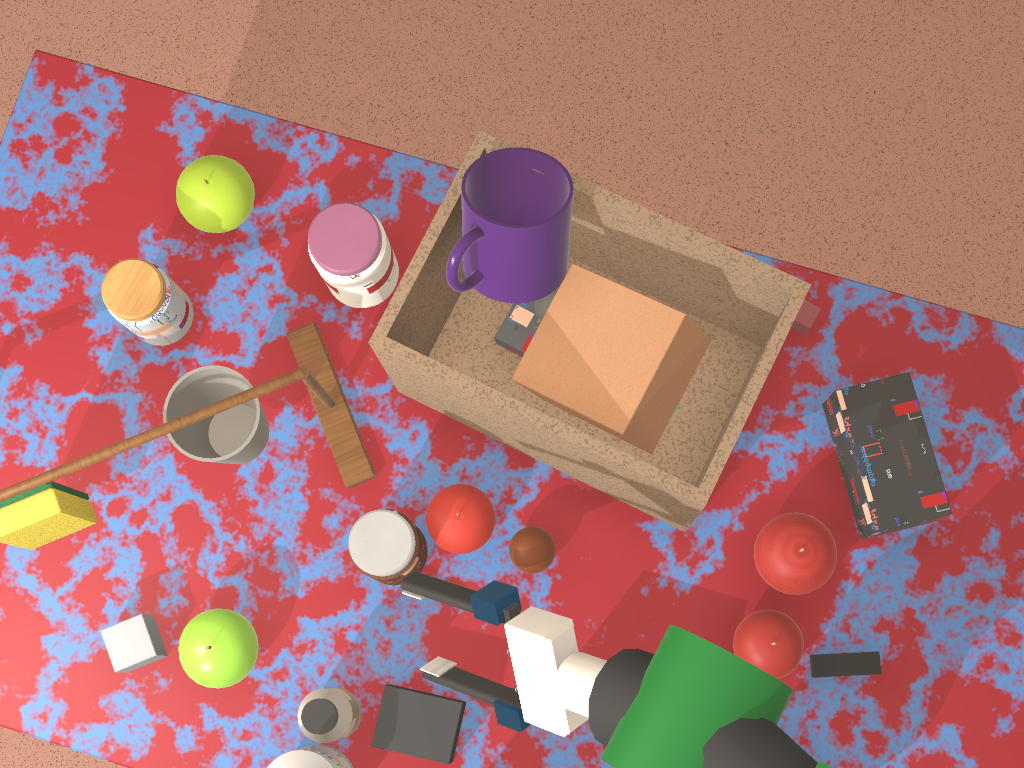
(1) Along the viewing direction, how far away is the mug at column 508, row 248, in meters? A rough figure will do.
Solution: 1.2
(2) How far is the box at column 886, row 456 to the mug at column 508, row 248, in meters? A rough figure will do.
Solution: 0.4
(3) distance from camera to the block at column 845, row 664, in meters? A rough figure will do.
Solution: 1.4
